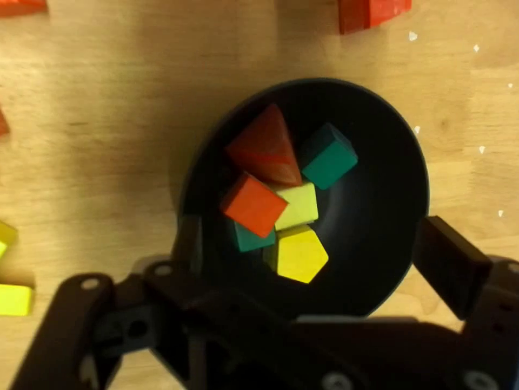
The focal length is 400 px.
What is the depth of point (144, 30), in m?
0.256
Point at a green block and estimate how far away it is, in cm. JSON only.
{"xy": [327, 157], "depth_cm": 26.7}
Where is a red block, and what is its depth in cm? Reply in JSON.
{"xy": [259, 150], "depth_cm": 25.1}
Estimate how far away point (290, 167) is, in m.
0.255
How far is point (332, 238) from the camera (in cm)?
31.8
